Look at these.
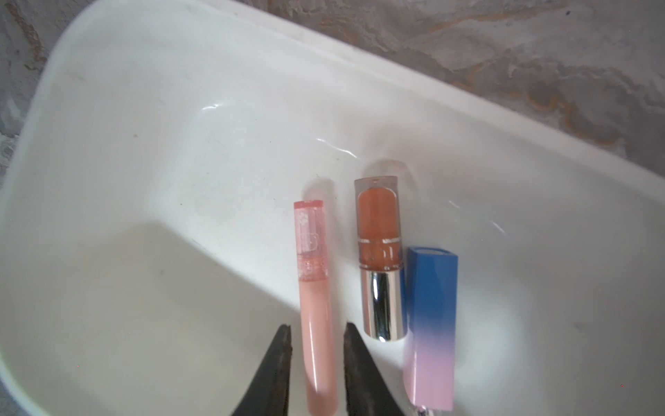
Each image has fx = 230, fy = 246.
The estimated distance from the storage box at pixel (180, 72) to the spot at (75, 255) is 9.8 centimetres.
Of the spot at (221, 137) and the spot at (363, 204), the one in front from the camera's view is the spot at (363, 204).
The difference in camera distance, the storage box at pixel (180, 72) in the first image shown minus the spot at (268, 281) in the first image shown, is -3.4 centimetres.
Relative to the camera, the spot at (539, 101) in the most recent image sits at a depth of 12.5 centimetres.
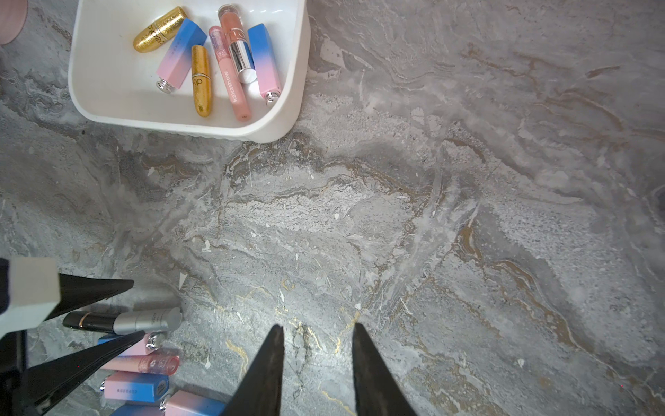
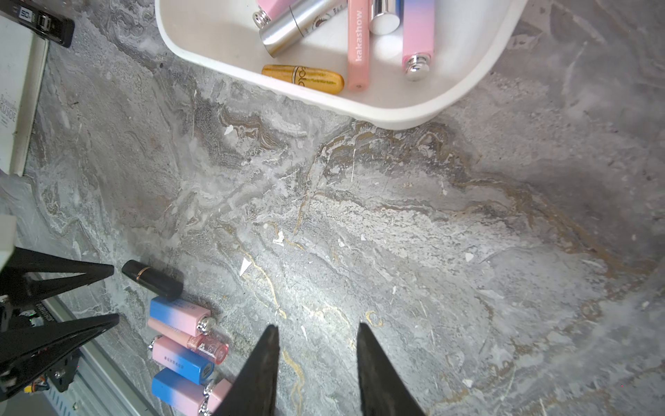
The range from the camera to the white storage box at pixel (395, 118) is 12.2 centimetres.
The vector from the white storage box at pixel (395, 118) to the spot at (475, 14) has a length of 11.8 centimetres.
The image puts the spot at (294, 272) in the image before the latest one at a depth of 24.9 centimetres.
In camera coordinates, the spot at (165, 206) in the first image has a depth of 15.5 centimetres.
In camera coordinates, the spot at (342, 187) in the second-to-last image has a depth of 24.3 centimetres.
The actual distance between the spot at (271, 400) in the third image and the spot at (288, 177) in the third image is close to 16.5 centimetres.
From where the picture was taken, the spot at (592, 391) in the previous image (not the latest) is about 19.2 centimetres away.
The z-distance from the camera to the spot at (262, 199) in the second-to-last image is 26.1 centimetres.
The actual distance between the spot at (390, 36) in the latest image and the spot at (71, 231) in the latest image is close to 48.1 centimetres.
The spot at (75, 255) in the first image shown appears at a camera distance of 11.3 centimetres.
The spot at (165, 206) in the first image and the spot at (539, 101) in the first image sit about 23.0 centimetres from each other.
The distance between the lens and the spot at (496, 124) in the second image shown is 21.5 centimetres.
